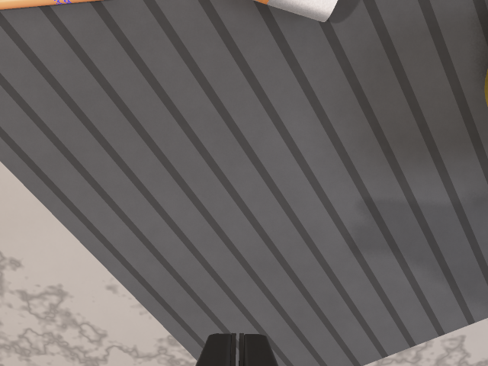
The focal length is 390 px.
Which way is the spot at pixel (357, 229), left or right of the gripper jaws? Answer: Right, as far as I can tell.
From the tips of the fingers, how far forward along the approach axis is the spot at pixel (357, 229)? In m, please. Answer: Approximately 0.152 m.
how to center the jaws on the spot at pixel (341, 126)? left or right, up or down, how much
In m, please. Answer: I'd say 0.063 m to the right and 0.020 m up.
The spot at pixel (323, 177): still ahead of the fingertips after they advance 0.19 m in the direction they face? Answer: no
